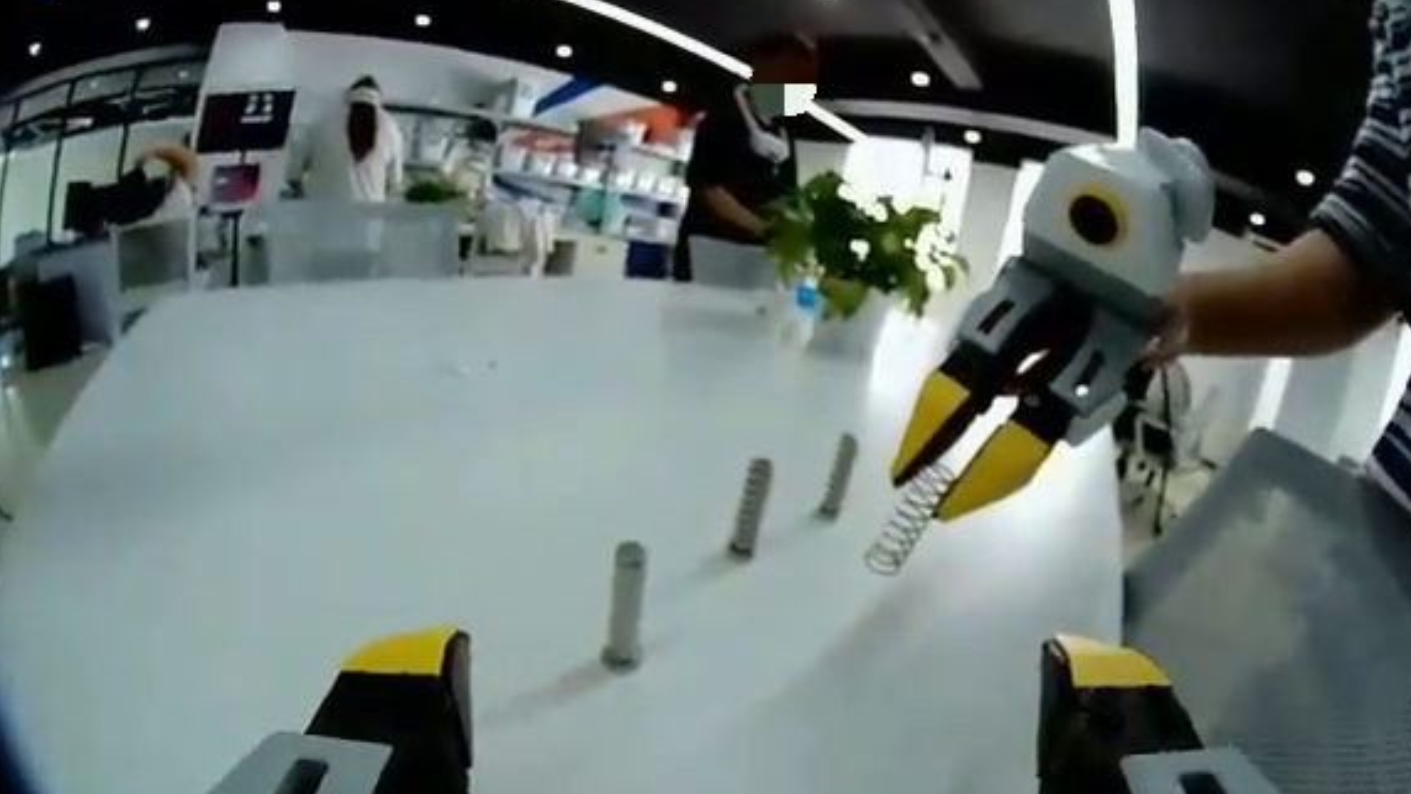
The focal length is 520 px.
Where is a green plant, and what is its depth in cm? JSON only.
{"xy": [881, 245], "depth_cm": 87.6}
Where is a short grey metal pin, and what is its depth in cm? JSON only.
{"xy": [622, 644], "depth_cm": 18.5}
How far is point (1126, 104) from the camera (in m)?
2.601
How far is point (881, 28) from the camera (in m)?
3.480
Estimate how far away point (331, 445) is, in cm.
26.9
